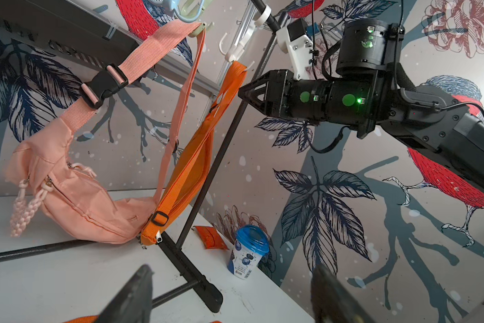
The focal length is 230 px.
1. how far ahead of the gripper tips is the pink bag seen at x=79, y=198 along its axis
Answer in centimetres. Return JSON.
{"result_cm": 25.4}
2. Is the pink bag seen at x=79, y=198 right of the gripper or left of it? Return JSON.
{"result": "left"}
